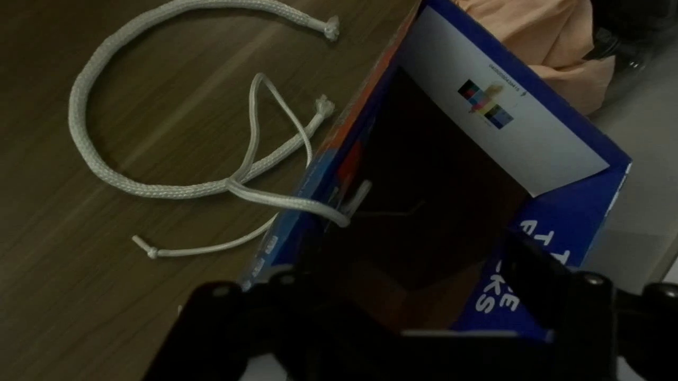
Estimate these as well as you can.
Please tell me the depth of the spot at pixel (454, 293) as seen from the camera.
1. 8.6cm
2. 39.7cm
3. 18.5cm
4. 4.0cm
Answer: 2
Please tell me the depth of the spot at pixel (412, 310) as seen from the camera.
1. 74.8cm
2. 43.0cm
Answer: 2
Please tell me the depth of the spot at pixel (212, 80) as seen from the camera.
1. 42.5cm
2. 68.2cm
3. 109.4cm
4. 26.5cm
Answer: 1
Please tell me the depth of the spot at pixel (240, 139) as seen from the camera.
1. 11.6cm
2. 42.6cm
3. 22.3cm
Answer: 2
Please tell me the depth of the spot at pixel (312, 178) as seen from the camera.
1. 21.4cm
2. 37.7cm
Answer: 1
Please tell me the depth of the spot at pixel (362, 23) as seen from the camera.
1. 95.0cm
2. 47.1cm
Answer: 2
